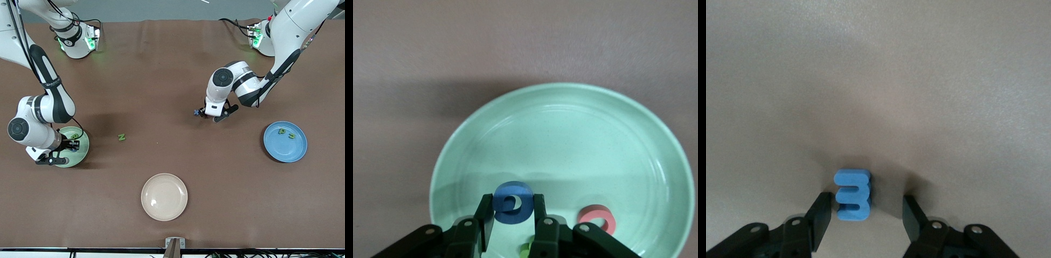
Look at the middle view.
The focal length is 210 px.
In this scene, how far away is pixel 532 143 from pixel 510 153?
2.0cm

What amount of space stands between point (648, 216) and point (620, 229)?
0.084ft

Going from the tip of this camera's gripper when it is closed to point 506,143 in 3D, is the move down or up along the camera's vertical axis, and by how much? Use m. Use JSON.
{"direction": "up", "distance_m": 0.049}

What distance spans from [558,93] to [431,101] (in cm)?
10.3

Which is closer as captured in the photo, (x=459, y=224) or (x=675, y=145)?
(x=459, y=224)

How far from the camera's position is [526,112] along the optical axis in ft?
0.53

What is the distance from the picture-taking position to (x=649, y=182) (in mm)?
171

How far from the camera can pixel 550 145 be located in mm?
169

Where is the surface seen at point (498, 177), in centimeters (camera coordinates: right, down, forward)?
(-2.4, 4.0, 17.7)

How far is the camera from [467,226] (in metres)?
0.11

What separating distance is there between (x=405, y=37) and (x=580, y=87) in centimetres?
13.8

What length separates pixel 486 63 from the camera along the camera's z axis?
161 millimetres

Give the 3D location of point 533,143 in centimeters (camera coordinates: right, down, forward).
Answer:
(0.6, 1.1, 17.0)

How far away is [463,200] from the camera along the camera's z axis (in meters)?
0.18

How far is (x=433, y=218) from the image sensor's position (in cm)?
16.0

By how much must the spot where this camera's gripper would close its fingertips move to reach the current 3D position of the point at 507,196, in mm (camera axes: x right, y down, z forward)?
(-3, -11, -12)

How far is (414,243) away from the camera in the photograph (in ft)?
0.32

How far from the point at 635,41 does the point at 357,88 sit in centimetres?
22.2

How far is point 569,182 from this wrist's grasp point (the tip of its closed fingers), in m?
0.05

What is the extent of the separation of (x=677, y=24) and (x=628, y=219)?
15.9 cm

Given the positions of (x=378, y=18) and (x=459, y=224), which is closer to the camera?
(x=459, y=224)

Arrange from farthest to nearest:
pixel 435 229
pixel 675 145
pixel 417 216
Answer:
pixel 417 216
pixel 675 145
pixel 435 229

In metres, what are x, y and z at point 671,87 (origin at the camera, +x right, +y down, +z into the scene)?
(0.112, -0.033, 0.159)

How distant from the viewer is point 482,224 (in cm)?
12.3

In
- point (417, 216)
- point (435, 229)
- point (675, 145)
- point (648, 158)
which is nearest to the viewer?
point (435, 229)

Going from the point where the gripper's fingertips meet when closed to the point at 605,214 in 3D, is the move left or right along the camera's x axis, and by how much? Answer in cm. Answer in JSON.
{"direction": "right", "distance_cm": 7.7}
